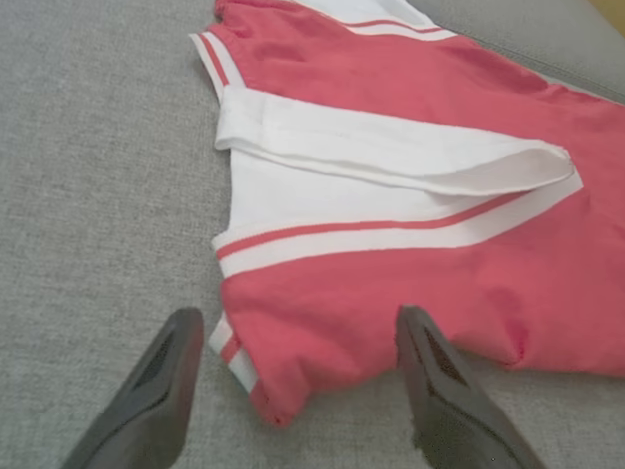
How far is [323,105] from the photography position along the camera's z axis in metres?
0.218

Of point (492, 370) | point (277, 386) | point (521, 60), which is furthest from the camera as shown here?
point (521, 60)

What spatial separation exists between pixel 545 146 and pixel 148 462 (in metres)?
0.181

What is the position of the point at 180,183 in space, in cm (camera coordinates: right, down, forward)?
(-4.5, -1.7, 16.9)

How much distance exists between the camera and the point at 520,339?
0.537 feet

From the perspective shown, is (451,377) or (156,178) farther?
(156,178)

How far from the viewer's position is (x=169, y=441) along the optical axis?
78mm

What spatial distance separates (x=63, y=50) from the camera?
0.647 ft

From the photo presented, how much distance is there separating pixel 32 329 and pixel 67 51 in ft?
0.415

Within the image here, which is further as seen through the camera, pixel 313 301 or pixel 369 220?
pixel 369 220

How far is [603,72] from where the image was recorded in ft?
2.068

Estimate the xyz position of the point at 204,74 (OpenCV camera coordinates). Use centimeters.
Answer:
(-4.7, -6.9, 21.9)

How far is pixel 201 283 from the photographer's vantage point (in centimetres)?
14.6

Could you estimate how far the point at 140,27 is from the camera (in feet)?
0.747

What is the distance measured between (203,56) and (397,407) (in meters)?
0.162

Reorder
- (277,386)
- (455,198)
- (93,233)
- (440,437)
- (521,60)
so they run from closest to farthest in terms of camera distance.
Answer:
(440,437), (277,386), (93,233), (455,198), (521,60)

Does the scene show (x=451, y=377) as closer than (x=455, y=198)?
Yes

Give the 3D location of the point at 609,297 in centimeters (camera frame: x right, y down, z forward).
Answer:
(11.5, 2.5, 19.0)

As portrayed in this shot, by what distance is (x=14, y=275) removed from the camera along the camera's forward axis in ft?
0.418

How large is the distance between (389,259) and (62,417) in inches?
3.97

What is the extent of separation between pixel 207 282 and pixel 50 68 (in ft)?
0.363

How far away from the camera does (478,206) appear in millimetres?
190

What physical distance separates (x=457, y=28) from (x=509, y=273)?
46.7 cm
